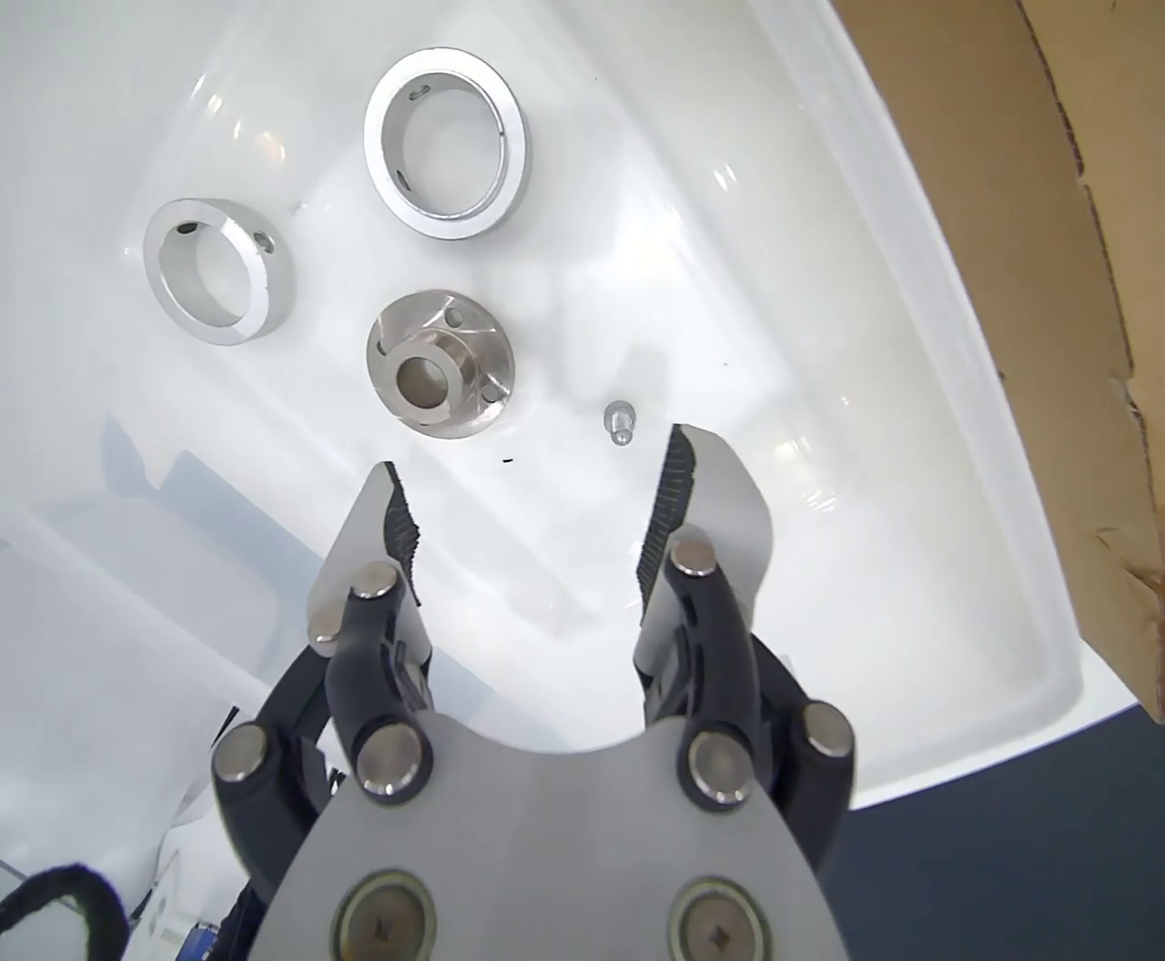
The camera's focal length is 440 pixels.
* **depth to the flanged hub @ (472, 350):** 154 mm
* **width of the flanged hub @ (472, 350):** 55 mm
